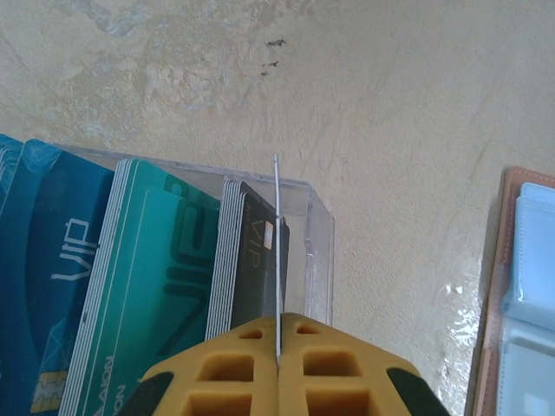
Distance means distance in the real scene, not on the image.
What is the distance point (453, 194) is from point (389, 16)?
12.8cm

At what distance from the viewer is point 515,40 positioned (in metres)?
0.22

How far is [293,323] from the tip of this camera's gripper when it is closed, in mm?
12

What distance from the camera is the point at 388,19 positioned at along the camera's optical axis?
0.22 meters

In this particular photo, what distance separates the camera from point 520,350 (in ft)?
0.51

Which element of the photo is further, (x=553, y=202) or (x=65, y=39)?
(x=65, y=39)

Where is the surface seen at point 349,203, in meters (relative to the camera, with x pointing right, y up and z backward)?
(0.041, 0.001, -0.182)

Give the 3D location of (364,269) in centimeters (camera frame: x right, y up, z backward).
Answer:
(4.6, -3.3, -17.2)

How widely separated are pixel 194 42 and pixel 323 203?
131 mm

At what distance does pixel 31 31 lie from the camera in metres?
0.21

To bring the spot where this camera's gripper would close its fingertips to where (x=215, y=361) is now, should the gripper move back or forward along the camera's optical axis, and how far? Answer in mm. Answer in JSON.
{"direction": "back", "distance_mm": 23}

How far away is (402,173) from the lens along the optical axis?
0.619ft

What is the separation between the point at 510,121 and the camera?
0.659 feet

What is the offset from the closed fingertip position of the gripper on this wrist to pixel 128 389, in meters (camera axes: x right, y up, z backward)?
(-0.045, -0.022, -0.008)

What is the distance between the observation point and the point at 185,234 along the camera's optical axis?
12.6 cm

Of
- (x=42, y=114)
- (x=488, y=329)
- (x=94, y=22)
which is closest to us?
(x=488, y=329)

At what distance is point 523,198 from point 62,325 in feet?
0.70

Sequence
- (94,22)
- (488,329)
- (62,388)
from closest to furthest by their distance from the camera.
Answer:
(62,388)
(488,329)
(94,22)

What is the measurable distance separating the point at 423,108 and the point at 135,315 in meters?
0.19

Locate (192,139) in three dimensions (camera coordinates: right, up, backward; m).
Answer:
(-0.046, 0.038, -0.191)

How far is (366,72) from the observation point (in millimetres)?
209

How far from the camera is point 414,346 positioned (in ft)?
0.53

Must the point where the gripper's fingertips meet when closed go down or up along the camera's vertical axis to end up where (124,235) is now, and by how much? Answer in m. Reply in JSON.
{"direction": "up", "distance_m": 0.025}

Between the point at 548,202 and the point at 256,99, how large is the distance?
6.62 inches

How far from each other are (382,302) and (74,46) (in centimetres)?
23.5

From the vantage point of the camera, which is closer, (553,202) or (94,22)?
(553,202)

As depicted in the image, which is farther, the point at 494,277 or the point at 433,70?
the point at 433,70
